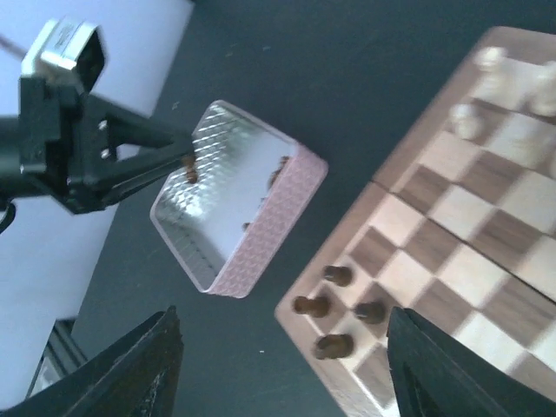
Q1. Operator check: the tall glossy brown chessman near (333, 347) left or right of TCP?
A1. Right

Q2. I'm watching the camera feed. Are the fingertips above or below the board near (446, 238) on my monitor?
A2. Below

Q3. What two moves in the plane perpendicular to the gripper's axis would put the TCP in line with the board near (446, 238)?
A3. Right by 4.3in / down by 1.7in

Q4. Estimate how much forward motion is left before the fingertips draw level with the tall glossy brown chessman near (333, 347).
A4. 3.6in

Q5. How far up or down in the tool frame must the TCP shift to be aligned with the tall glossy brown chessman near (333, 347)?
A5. Down by 4.3in

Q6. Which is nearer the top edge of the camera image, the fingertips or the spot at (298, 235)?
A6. The spot at (298, 235)

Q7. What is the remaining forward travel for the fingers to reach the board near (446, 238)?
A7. 4.9in

